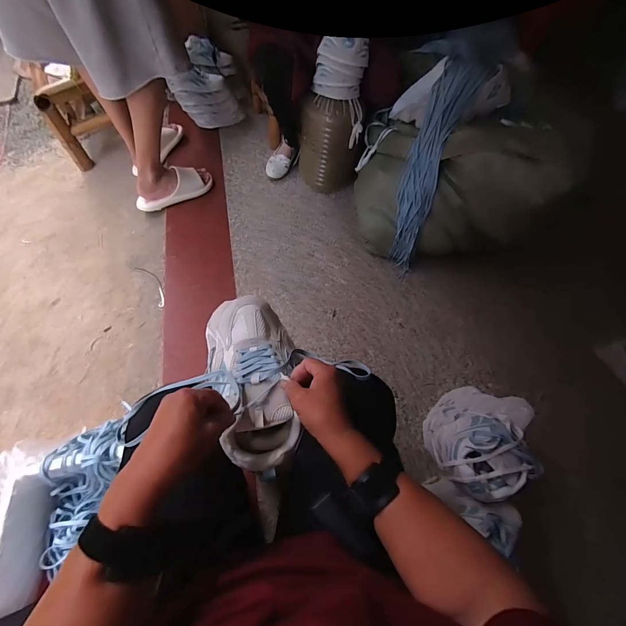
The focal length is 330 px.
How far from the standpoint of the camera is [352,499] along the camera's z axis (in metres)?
0.342

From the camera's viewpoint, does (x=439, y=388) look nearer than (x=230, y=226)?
Yes

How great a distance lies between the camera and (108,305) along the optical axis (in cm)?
100.6

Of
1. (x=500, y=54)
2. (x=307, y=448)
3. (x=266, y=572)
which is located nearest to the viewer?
(x=266, y=572)

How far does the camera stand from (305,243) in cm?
114.1

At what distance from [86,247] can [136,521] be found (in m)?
1.118

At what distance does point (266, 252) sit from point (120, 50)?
61.8 centimetres

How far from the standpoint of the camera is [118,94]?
86.6 centimetres

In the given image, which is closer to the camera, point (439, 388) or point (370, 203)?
point (439, 388)

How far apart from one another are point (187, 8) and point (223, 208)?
0.780 m

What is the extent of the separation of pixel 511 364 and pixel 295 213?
0.861 meters

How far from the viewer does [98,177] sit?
1.256 meters

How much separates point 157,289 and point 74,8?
66.8 cm

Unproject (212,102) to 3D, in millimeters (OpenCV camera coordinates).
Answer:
(-397, -828, 1296)

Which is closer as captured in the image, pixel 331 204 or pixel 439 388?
pixel 439 388

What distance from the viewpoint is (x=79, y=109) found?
1149 millimetres

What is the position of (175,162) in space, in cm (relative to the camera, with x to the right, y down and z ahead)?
(-52.8, -57.9, 126.4)

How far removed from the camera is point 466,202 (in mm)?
933

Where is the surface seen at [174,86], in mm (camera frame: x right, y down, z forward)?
(-519, -849, 1232)

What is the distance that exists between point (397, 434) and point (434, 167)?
2.397 ft

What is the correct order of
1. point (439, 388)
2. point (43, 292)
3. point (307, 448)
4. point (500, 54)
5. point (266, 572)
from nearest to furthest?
point (266, 572) < point (307, 448) < point (439, 388) < point (43, 292) < point (500, 54)

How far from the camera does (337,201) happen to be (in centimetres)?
123.4

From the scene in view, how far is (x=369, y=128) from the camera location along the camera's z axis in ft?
3.754
